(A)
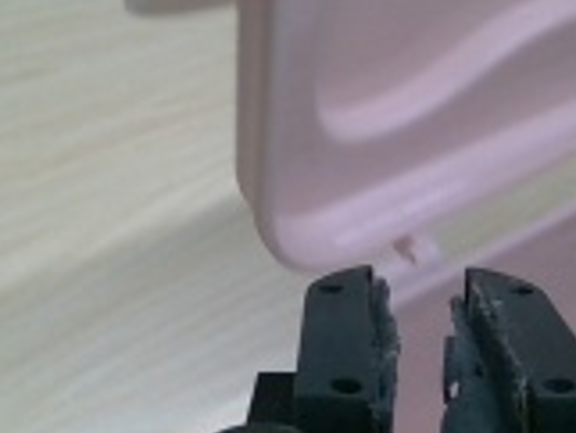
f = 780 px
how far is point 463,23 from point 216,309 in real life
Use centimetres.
It's about 18.4 centimeters.
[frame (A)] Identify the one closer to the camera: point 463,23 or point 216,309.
Closer: point 463,23
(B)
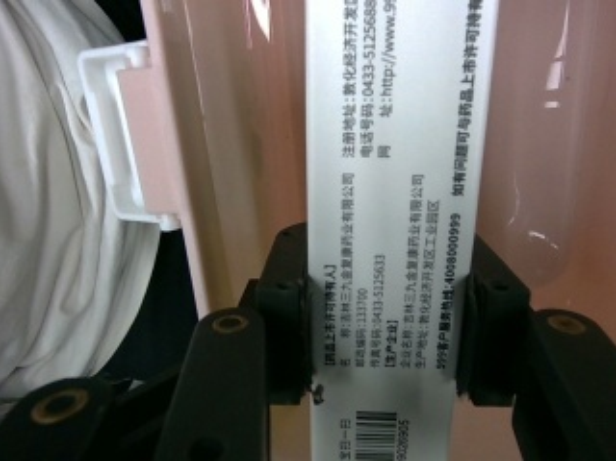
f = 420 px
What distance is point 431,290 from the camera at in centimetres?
About 7.6 centimeters from the camera.
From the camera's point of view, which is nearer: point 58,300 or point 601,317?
Point 601,317 is the nearer one.
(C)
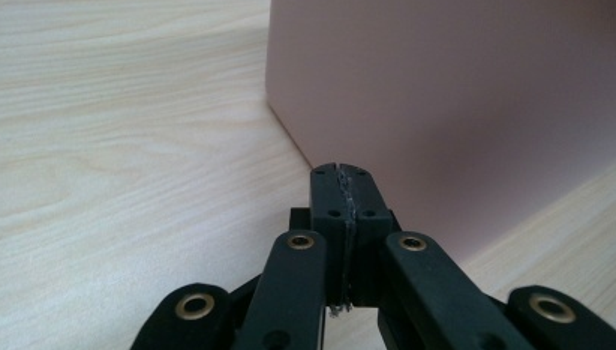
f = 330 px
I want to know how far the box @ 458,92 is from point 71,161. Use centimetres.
16.7 centimeters
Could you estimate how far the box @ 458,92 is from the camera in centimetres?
Its depth is about 8.8 centimeters.
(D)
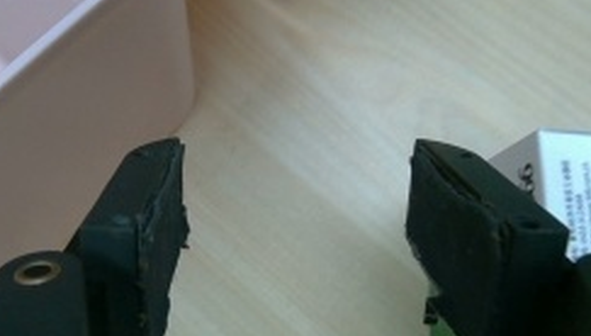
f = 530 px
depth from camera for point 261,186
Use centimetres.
The camera is 23.9 centimeters from point 261,186.
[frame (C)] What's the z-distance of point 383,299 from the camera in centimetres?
7.9 centimeters, roughly.
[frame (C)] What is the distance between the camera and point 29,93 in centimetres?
It's 17.2 centimeters away.
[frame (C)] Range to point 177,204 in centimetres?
I'd estimate 14.9 centimeters.
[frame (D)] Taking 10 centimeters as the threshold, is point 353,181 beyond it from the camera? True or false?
True.
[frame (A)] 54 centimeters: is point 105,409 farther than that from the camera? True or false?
False.
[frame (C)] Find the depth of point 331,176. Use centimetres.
10.3 centimeters.
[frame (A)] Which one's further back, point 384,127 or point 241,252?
That's point 241,252.
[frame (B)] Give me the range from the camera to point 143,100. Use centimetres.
9.2 centimeters.
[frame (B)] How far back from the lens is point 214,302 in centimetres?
Depth: 10.5 centimeters.
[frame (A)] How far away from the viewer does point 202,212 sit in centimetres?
I'd estimate 36.5 centimeters.
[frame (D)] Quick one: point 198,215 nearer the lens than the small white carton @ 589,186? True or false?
False.
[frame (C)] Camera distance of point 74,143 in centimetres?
15.9 centimeters from the camera.
